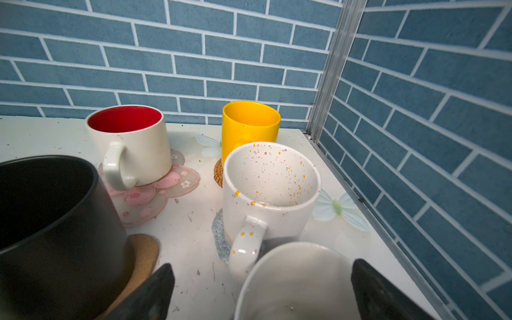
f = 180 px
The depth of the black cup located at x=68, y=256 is 10.5 cm.
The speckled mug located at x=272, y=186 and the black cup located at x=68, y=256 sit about 18.2 cm from each other.
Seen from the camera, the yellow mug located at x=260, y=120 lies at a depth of 29.0 cm.
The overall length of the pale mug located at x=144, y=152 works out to 11.2 cm.
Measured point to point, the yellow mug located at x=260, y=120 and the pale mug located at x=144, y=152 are 16.9 cm apart.
